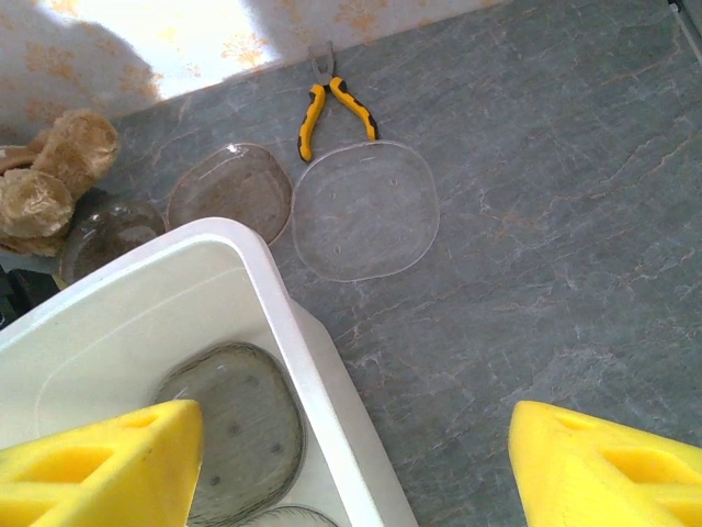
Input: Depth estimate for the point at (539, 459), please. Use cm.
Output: about 8.0 cm
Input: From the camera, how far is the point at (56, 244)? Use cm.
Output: about 51.1 cm
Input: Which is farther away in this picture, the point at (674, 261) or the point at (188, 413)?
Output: the point at (674, 261)
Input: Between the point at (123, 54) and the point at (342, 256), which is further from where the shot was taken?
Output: the point at (123, 54)
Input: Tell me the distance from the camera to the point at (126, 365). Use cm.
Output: about 35.5 cm
